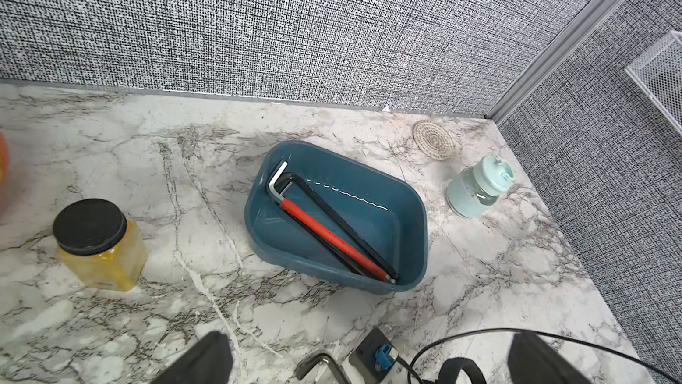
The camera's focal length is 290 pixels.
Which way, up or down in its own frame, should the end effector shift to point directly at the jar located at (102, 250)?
down

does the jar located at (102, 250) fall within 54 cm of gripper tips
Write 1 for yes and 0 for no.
1

